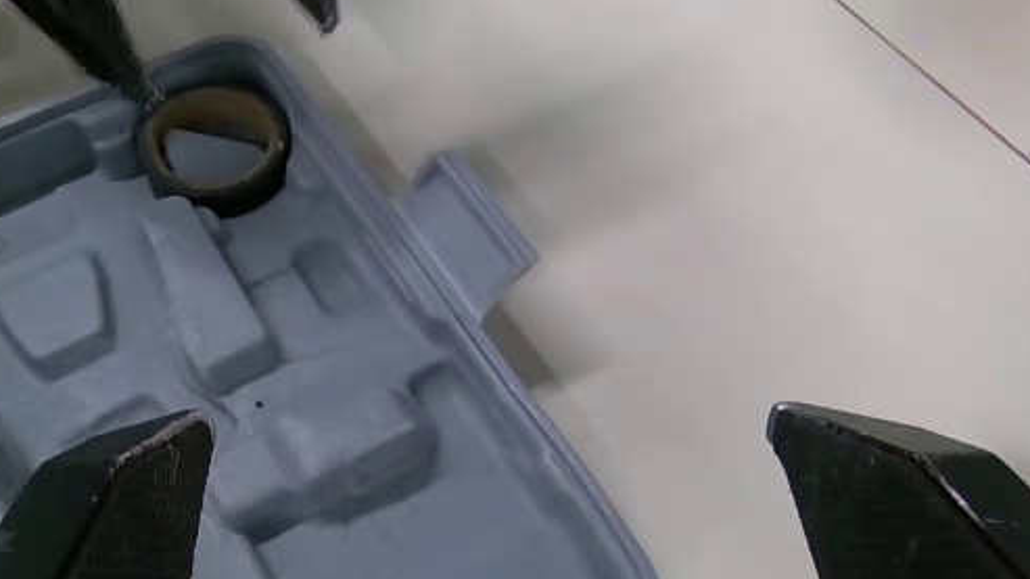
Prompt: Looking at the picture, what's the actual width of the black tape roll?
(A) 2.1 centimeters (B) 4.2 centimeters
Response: (B)

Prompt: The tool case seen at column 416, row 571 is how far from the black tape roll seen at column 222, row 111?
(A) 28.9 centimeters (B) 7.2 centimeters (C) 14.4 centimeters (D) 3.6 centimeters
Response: (C)

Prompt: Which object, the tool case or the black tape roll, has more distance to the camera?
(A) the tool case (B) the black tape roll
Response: (B)

